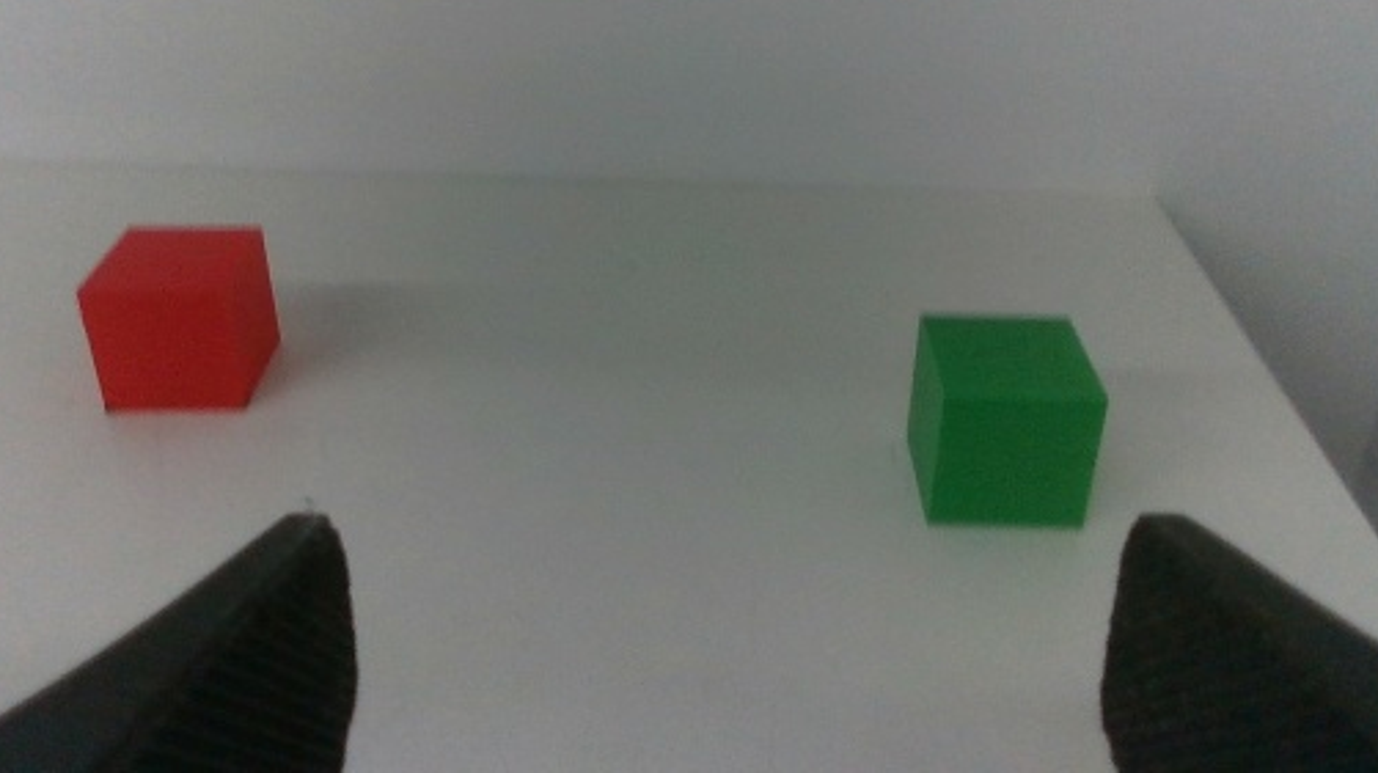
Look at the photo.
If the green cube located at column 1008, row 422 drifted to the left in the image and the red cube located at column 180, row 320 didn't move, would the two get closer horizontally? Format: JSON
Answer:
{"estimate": "yes"}
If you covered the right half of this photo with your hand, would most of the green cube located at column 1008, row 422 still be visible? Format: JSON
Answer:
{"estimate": "no"}
